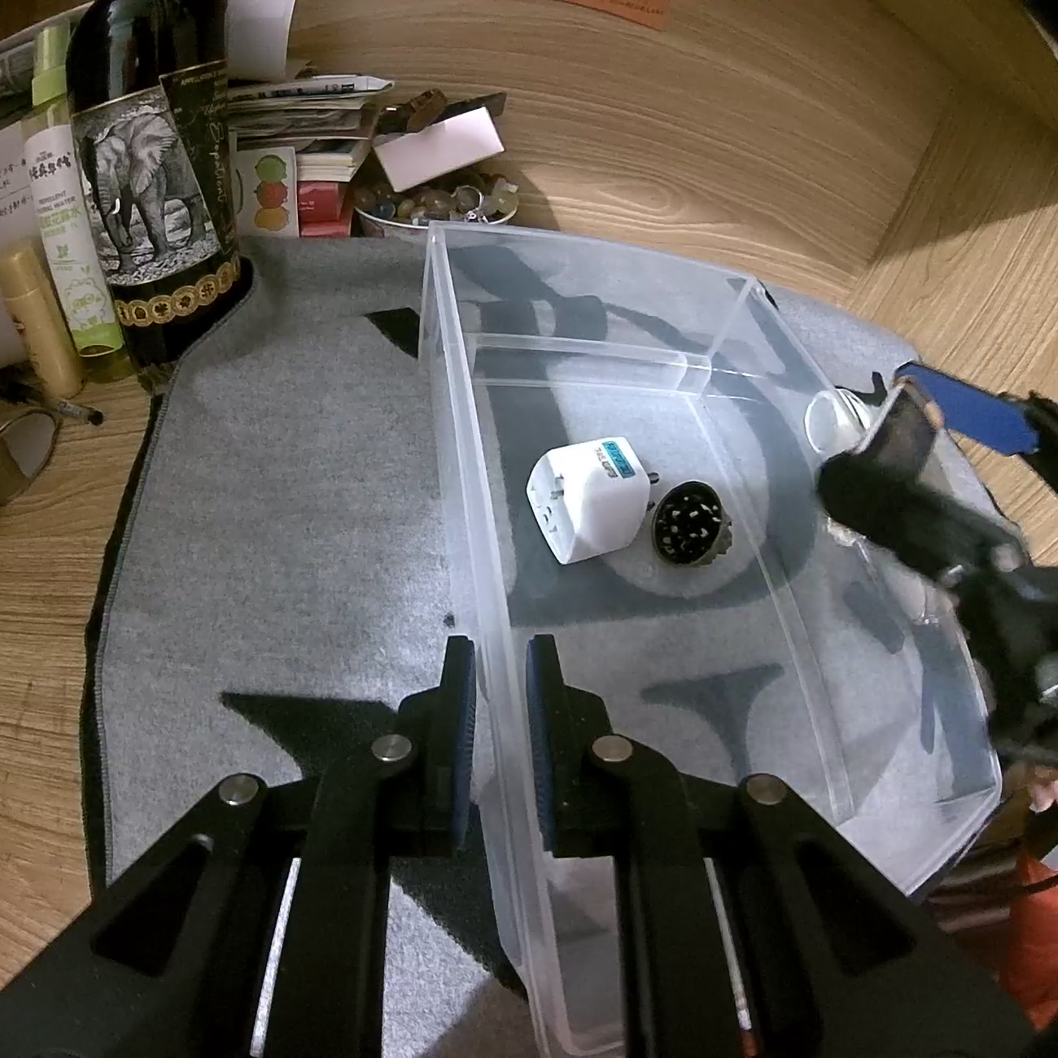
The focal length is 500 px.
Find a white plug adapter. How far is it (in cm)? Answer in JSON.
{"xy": [589, 494], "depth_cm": 15.8}
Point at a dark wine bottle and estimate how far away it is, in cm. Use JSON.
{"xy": [155, 240], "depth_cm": 14.1}
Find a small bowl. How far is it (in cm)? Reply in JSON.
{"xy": [386, 229], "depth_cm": 25.4}
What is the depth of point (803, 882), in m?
0.043
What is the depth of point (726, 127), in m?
0.280
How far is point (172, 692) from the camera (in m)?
0.134
